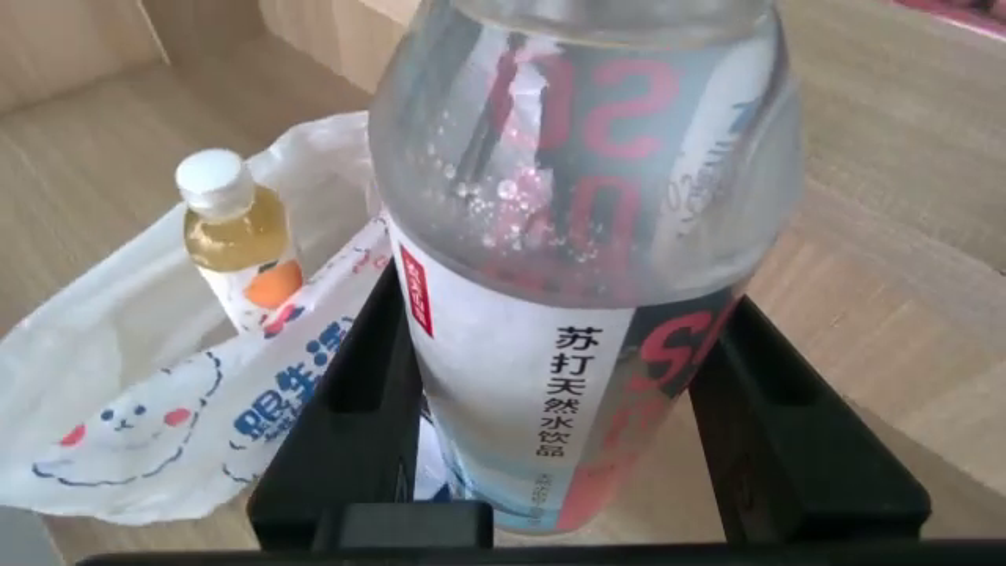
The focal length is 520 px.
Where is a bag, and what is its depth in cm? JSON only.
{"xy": [148, 417], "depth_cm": 29.8}
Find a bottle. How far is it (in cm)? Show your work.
Pixel: (239, 242)
Endpoints: (193, 262), (283, 206)
Size in the image = sqrt((283 - 193)^2 + (262 - 206)^2) = 106 px
True size ≈ 6.5 cm
Depth = focal length * true size / size in the image = 520 * 6.5 / 106 = 31.9 cm
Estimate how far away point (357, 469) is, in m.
0.070
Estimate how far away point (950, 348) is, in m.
0.366
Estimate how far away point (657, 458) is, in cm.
40.2
